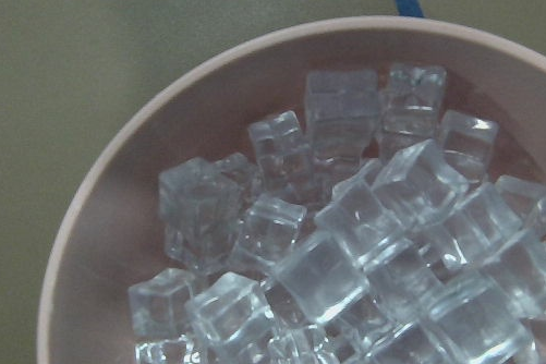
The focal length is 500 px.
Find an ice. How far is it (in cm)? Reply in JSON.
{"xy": [157, 299], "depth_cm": 19.2}
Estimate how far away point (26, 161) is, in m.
0.252
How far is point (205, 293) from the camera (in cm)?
19.3
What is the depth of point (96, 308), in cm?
17.4
